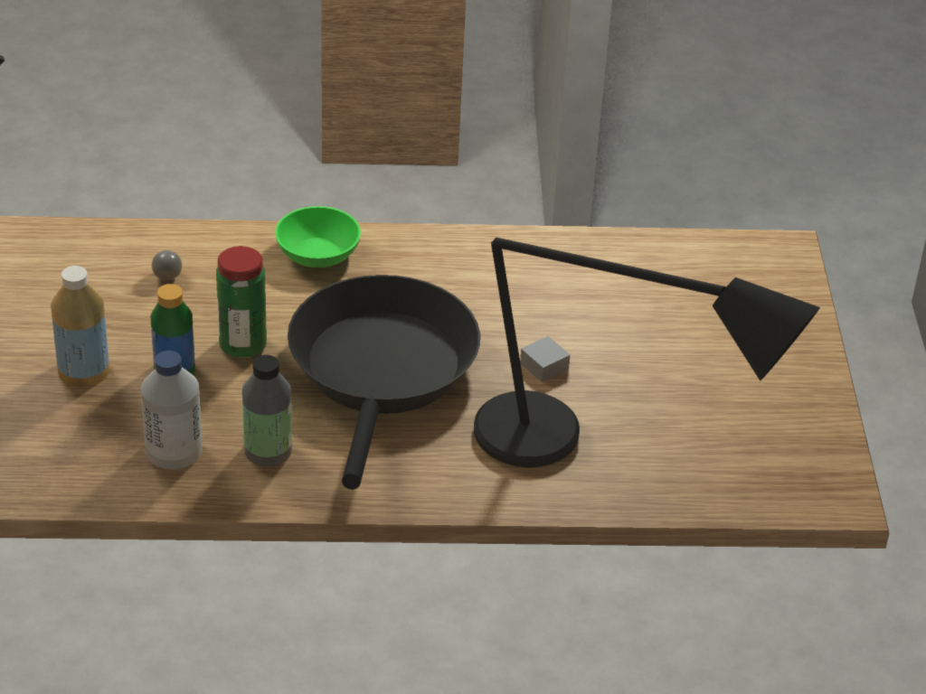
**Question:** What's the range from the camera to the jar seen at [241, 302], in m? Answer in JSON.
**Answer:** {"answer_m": 2.62}

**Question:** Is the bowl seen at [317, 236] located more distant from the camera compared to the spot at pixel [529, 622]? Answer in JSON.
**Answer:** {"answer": false}

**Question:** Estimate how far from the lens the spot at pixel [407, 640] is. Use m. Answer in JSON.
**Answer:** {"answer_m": 3.41}

